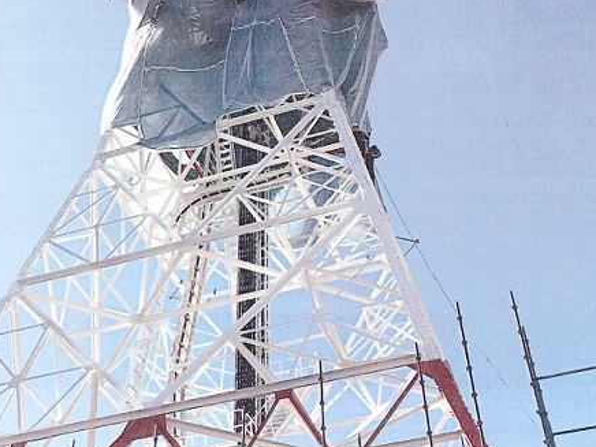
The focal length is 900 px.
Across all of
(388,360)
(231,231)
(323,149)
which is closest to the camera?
(388,360)

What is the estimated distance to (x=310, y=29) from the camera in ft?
59.6

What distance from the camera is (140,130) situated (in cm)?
1832

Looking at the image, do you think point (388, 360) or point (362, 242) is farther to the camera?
point (362, 242)

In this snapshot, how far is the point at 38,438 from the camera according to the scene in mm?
13303

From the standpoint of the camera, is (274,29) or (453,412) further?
(274,29)

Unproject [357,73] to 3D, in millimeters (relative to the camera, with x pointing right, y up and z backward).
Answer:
(1253, 3169, -18997)

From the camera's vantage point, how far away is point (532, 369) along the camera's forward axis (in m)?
10.1

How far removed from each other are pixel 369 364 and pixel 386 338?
41.7 inches

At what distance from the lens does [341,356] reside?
13296 millimetres

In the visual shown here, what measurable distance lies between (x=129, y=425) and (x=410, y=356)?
4.18m

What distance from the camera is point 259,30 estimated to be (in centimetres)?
1845

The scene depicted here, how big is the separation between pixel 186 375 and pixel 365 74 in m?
8.78

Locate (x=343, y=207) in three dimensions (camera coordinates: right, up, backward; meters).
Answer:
(0.74, 0.26, -14.50)

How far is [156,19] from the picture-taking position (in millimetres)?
19325

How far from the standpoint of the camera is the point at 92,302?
54.0 feet

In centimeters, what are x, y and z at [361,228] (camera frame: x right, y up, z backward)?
(152, -13, -2149)

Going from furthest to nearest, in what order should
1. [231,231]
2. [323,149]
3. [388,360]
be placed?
[323,149] → [231,231] → [388,360]

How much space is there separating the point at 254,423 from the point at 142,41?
8438 millimetres

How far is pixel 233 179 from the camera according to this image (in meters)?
19.7

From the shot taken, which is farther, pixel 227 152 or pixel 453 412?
pixel 227 152

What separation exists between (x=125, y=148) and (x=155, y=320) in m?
4.26

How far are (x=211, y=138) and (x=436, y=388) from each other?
7.40 metres
